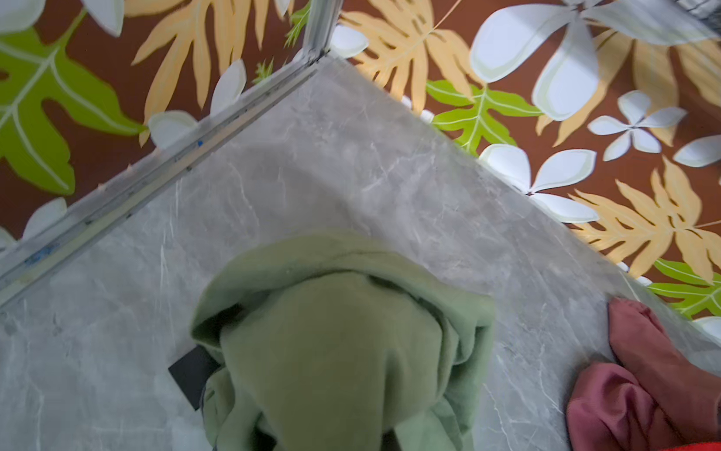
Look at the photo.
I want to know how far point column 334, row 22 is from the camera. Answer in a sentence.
It's 52.0 cm away.
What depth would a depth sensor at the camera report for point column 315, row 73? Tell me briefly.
48.2 cm, roughly.
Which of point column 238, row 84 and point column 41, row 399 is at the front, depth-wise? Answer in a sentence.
Point column 41, row 399 is closest.
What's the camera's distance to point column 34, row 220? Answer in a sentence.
Its depth is about 26.9 cm.
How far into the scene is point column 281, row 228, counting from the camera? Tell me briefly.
Around 32.8 cm.
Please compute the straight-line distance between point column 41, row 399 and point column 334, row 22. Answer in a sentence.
The distance is about 58.1 cm.
